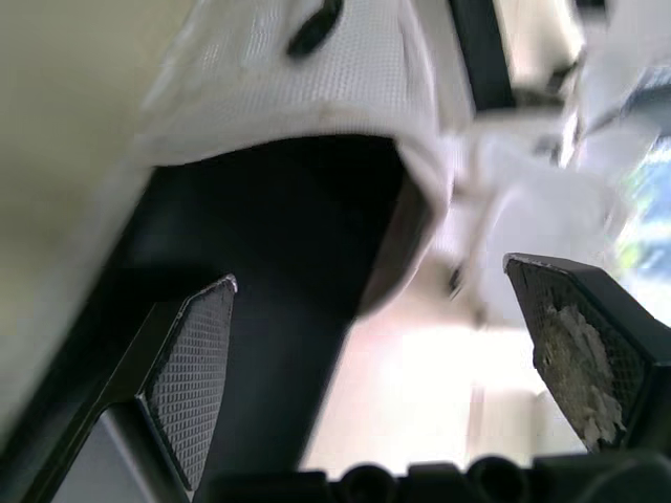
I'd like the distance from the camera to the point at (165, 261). 9.7 cm.
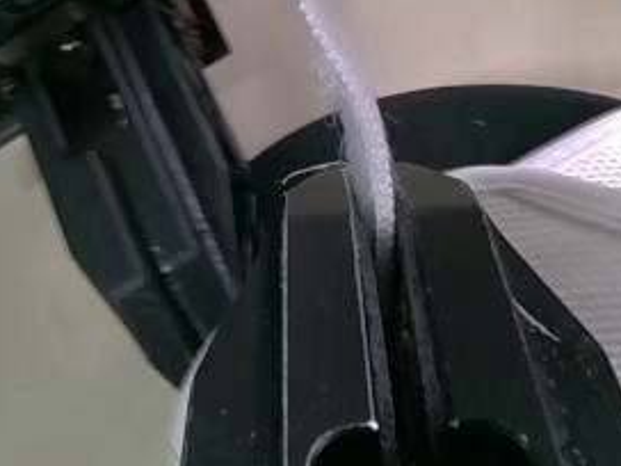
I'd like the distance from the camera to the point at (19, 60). 14.4 cm.
